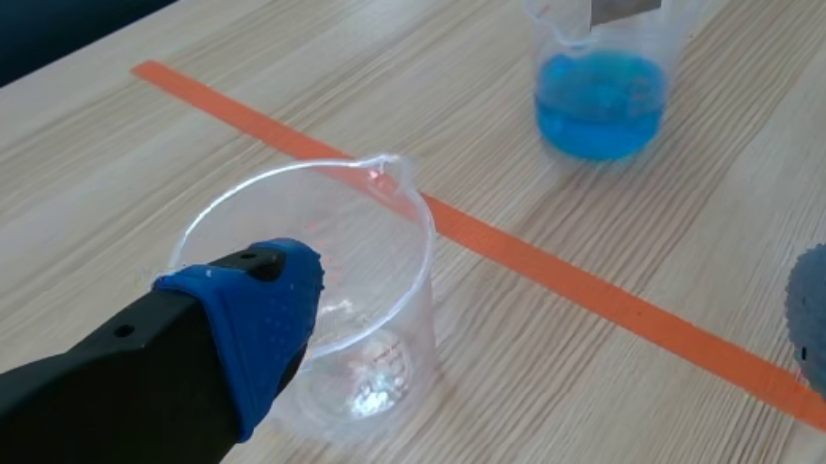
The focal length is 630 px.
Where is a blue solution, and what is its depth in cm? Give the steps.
Location: (601, 100)
Edges: (536, 105), (663, 105)
Apparent size = 663 − 536 = 127 px
Real size ≈ 7.2 cm
Depth = focal length × real size / apparent size = 630 × 7.2 / 127 = 35.7 cm
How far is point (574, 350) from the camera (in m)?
0.29
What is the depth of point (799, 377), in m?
0.27
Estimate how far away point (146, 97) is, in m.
0.43
